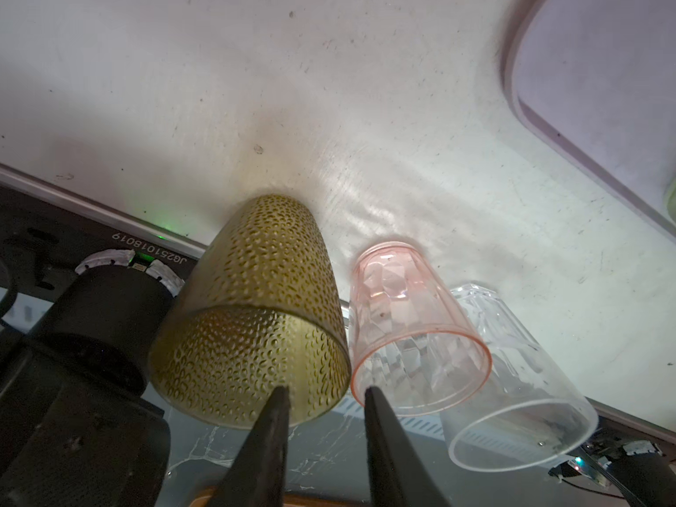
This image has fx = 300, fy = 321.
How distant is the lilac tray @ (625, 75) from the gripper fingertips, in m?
About 0.207 metres

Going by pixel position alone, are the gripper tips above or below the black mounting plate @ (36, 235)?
Below

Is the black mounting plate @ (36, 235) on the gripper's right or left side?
Left

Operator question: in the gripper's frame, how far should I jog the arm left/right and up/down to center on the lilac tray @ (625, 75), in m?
Right: 0.154 metres; up: 0.089 metres

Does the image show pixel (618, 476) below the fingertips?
Yes

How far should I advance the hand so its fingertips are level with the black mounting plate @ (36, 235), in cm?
About 9.8 centimetres

